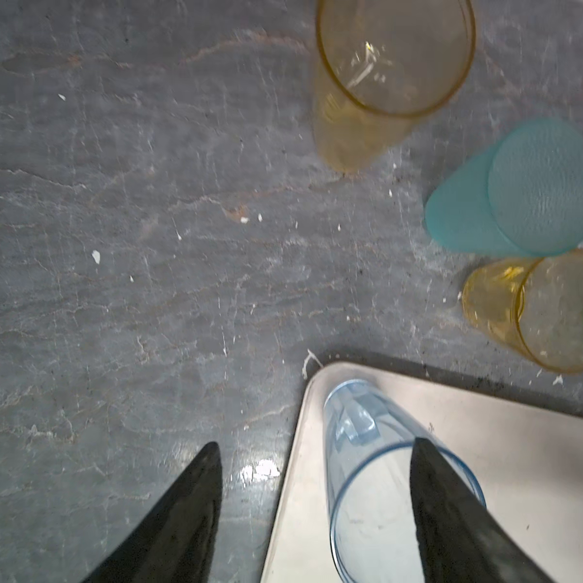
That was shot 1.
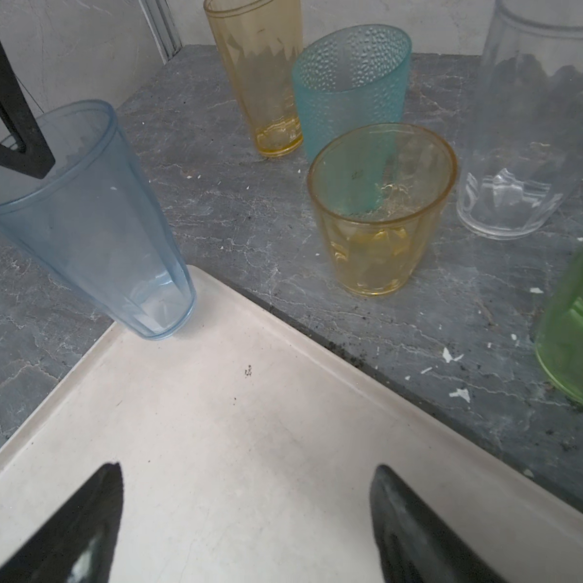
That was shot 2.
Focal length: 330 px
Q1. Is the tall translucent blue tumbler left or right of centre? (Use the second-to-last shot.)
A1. right

